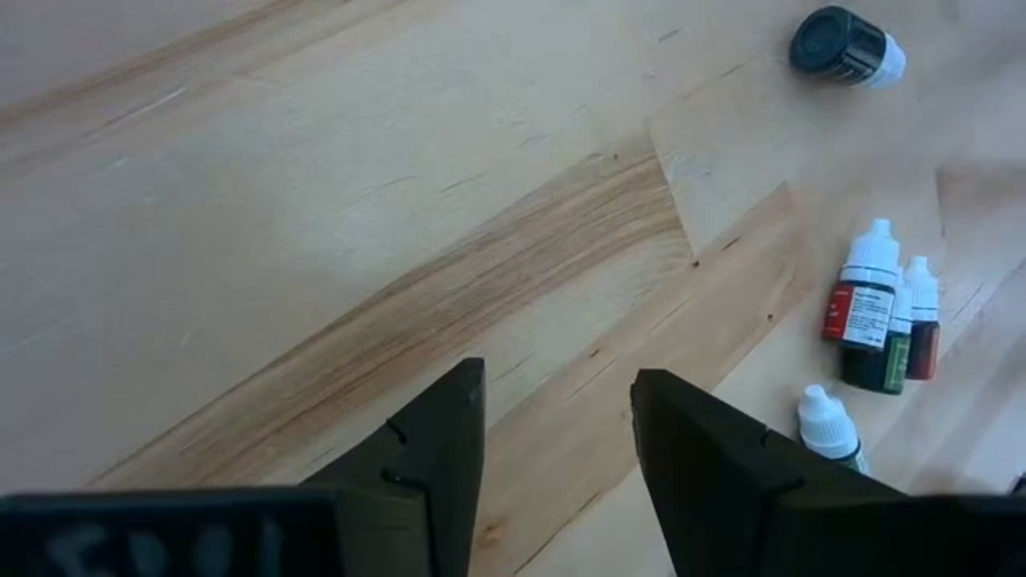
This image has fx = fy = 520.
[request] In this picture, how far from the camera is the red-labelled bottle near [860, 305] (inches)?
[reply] 7.1 in
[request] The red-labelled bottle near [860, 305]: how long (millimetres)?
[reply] 49 mm
